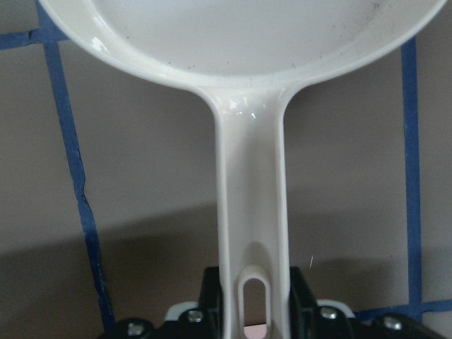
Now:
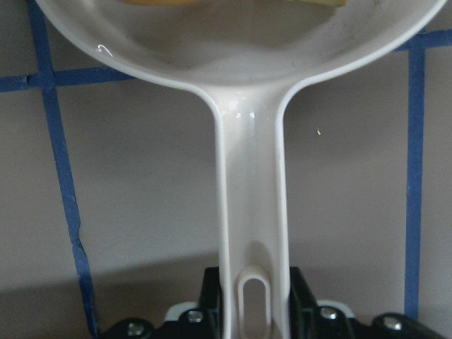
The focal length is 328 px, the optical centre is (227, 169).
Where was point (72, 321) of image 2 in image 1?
[78, 281]
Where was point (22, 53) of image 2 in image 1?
[23, 8]
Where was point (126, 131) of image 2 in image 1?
[129, 83]
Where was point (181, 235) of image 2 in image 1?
[186, 186]
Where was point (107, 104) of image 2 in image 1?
hidden
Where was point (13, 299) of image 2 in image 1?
[18, 262]
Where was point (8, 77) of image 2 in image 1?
[9, 33]
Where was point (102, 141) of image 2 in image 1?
[104, 94]
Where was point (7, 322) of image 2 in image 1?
[11, 286]
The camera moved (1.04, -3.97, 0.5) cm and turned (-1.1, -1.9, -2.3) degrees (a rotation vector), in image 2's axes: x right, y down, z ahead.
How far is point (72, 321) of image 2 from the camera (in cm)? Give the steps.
Same point in image 1: (78, 281)
Lens distortion: small
With the camera's turn undone = (78, 281) rotated by (1.1, 1.9, 2.3) degrees = (88, 267)
Parallax in y = 267 − 321 = -54 px
Pixels from centre = 267 − 169 = 98 px
Depth = (focal length × move down − pixels from centre × move ahead) / parallax = (328 × (-3.97) − 98 × 0.5) / (-54) = (-1302.16 − 49) / (-54) = -1351.16 / (-54) = 25.0 cm
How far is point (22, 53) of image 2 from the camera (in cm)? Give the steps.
Same point in image 1: (23, 8)
Lens distortion: small
With the camera's turn undone = (23, 8) rotated by (1.1, 1.9, 2.3) degrees = (43, -4)
Parallax in y = -4 − 53 = -57 px
Pixels from centre = -4 − 169 = -173 px
Depth = (focal length × move down − pixels from centre × move ahead) / parallax = (328 × (-3.97) − (-173) × 0.5) / (-57) = (-1302.16 − (-86.5)) / (-57) = -1215.66 / (-57) = 21.3 cm
